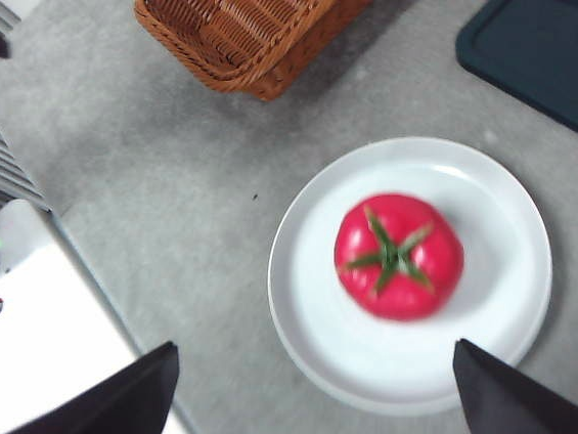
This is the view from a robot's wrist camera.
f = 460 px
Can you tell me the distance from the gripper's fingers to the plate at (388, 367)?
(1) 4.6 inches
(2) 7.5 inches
(2)
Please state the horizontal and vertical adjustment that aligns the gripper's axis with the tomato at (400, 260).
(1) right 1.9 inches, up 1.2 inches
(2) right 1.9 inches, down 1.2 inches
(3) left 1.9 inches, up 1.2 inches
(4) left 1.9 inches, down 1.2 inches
(2)
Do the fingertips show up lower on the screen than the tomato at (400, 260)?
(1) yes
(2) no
(1)
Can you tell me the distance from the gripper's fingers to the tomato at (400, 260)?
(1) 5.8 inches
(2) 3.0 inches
(1)
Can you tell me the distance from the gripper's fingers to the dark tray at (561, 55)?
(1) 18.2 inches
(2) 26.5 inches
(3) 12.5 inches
(3)
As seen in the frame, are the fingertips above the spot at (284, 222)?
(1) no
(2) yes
(1)
